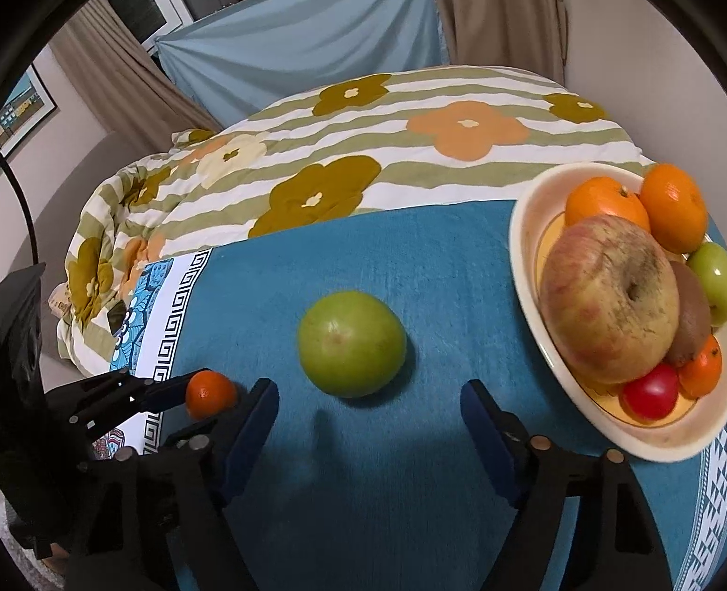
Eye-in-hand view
| the green apple at (x=351, y=343) vs the flowered quilt at (x=367, y=131) farther | The flowered quilt |
| farther one between the surface at (x=523, y=384) and the surface at (x=210, y=111) | The surface at (x=210, y=111) |
| larger camera distance the bowl at (x=526, y=252) or the surface at (x=578, y=316) | The bowl at (x=526, y=252) |
| camera-to-surface at (x=540, y=406) distance | 12cm |
| the bowl at (x=526, y=252) to the green apple at (x=351, y=343) straight line | 10cm |
